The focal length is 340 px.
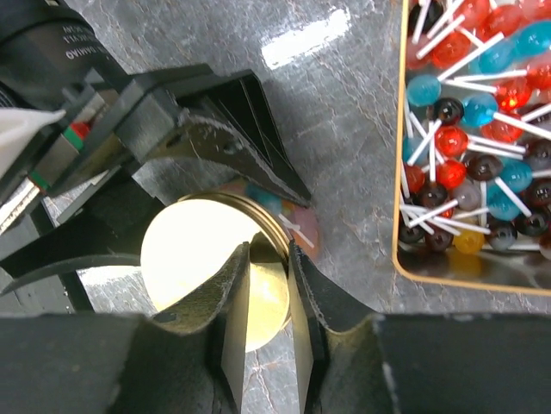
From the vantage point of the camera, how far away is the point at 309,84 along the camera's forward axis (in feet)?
0.62

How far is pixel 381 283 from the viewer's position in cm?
20.6

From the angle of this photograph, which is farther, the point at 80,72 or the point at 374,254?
the point at 374,254

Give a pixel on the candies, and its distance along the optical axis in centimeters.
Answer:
[469, 103], 15.7 centimeters

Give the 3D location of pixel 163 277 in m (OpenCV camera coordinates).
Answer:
(-0.057, 0.035, 0.172)

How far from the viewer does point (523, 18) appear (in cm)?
14.4

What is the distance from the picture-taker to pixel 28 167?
0.11m

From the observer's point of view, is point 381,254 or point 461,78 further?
point 381,254

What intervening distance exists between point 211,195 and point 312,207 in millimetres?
73

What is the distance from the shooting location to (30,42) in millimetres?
125

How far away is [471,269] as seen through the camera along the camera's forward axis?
0.16 meters

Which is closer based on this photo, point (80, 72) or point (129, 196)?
point (80, 72)

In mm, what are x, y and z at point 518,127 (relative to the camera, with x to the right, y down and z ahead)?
(108, -36, 147)

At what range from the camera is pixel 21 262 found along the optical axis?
0.466 ft

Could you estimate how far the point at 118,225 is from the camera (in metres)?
0.19

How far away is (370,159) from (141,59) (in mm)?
160

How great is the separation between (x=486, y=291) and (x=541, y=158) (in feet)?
0.26

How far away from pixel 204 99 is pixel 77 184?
57 mm
